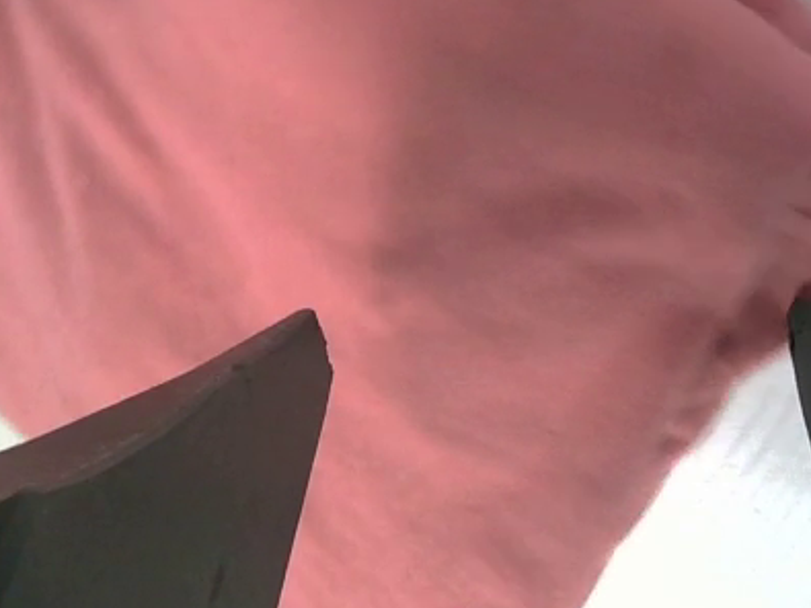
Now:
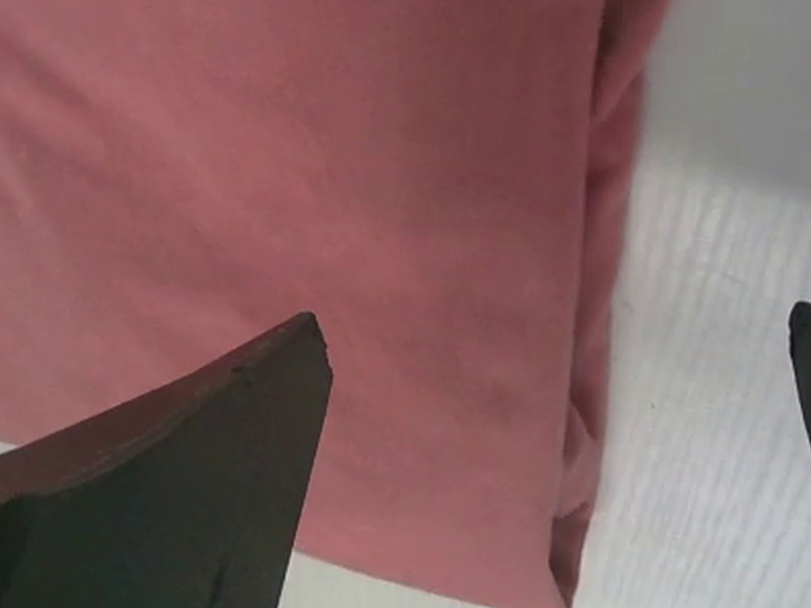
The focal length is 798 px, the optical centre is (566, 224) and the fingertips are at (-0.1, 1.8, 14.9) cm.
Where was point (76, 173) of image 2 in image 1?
[132, 224]
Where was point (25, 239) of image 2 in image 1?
[63, 264]
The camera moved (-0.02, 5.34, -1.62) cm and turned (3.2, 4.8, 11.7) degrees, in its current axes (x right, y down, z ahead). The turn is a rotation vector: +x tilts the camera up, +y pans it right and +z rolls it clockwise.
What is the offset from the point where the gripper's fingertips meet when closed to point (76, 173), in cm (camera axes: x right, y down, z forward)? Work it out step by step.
In image 1: (132, 224)
Lens distortion: small
With the camera's turn undone = (132, 224) rotated by (-3.2, -4.8, -11.7) degrees = (53, 370)
Shift in y = 370 - 173 = 197 px
Pixels from centre = 370 - 224 = 146 px
Depth = (focal length · move down - pixels from centre · move ahead) / shift = (798 · 5.34 - 146 · (-1.62)) / 197 = (4261.32 - (-236.52)) / 197 = 4497.84 / 197 = 22.8 cm
Right of the camera ≈ -14.2 cm
Down from the camera ≈ -1.5 cm
Offset = (right, down, depth) - fingertips = (-14.2, -1.5, 22.8) - (-0.1, 1.8, 14.9) = (-14.1, -3.3, 7.9) cm
Between the fingers? no
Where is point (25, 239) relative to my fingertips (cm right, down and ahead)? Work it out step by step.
In image 1: (63, 264)
Lens distortion: small
With the camera's turn undone = (63, 264) rotated by (-3.2, -4.8, -11.7) degrees = (-15, 428)
Shift in y = 428 - 239 = 189 px
Pixels from centre = 428 - 224 = 204 px
Depth = (focal length · move down - pixels from centre · move ahead) / shift = (798 · 5.34 - 204 · (-1.62)) / 189 = (4261.32 - (-330.48)) / 189 = 4591.8 / 189 = 24.3 cm
Right of the camera ≈ -16.7 cm
Down from the camera ≈ 0.5 cm
Offset = (right, down, depth) - fingertips = (-16.7, 0.5, 24.3) - (-0.1, 1.8, 14.9) = (-16.6, -1.3, 9.4) cm
Between the fingers? no
